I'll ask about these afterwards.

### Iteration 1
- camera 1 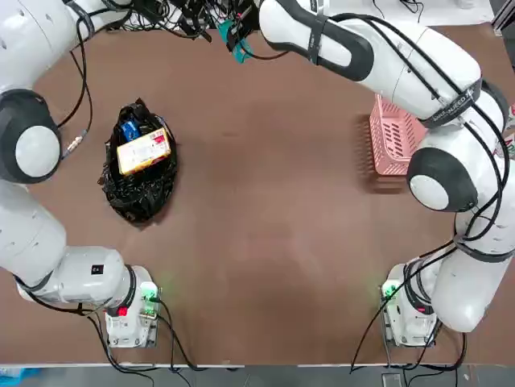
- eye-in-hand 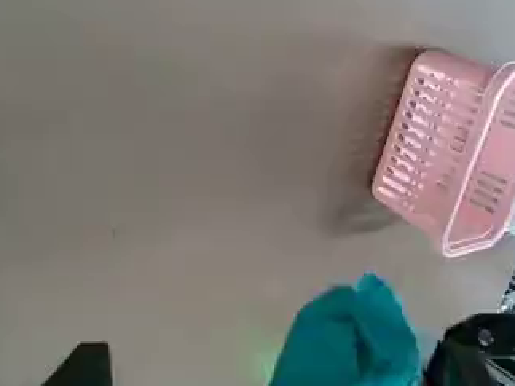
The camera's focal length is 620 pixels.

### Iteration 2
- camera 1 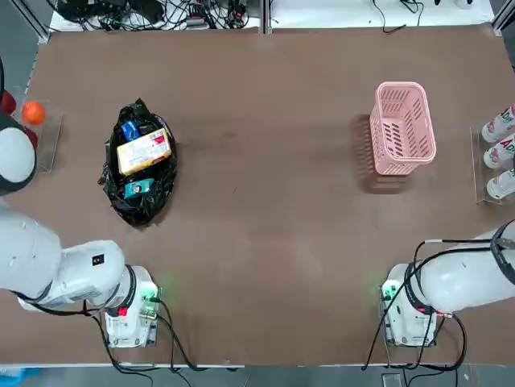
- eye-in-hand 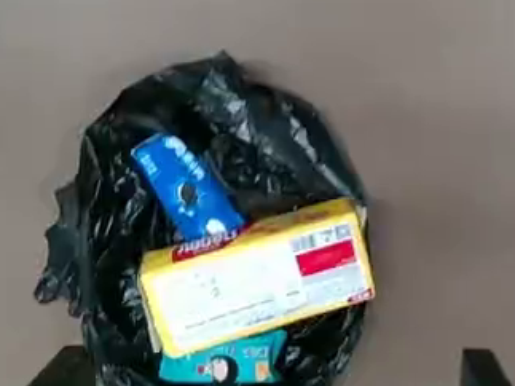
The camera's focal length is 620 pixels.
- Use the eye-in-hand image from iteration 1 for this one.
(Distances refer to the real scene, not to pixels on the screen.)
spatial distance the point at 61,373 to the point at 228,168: 22.7 inches
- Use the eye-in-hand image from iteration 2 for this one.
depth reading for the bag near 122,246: 24.9 inches
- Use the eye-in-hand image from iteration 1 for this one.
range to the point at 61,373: 5.1 inches
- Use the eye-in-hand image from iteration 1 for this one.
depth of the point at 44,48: 20.0 inches
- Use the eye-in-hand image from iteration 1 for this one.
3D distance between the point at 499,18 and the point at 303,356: 34.6 inches
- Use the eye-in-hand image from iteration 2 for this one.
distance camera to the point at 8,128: 25.0 inches
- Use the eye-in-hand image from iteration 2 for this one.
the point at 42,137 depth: 25.0 inches
